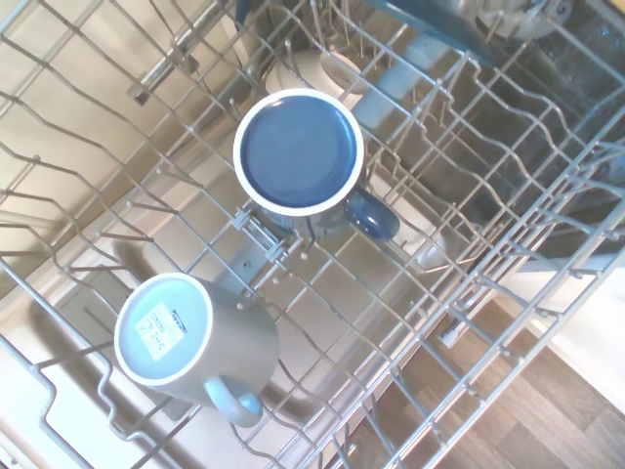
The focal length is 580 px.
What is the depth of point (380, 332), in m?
0.72
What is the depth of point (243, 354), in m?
0.40
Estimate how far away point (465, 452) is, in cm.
107.9
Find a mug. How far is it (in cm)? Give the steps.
Pixel: (189, 342)
Edge pixels: (121, 310), (272, 374)
Apparent size = √((272 − 121)² + (374 − 310)²) = 164 px
Real size ≈ 11.7 cm
Depth = focal length × real size / apparent size = 580 × 11.7 / 164 = 41.4 cm
